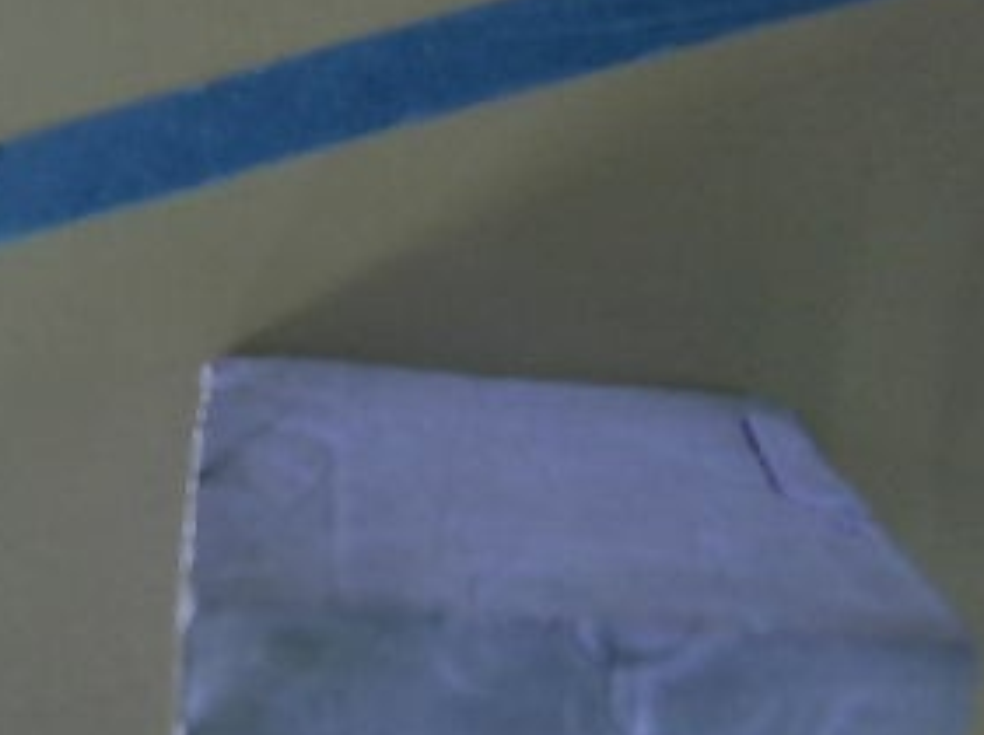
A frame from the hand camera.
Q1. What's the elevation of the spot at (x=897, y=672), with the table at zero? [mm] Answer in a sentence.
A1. It's 62mm up.

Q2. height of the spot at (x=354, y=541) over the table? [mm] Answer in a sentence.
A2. It's 49mm up.

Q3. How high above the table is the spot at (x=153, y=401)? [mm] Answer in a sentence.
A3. It's 0mm up.

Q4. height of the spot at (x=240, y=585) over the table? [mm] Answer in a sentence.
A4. Its height is 58mm.

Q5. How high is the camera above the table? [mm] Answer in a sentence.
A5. It's 168mm up.

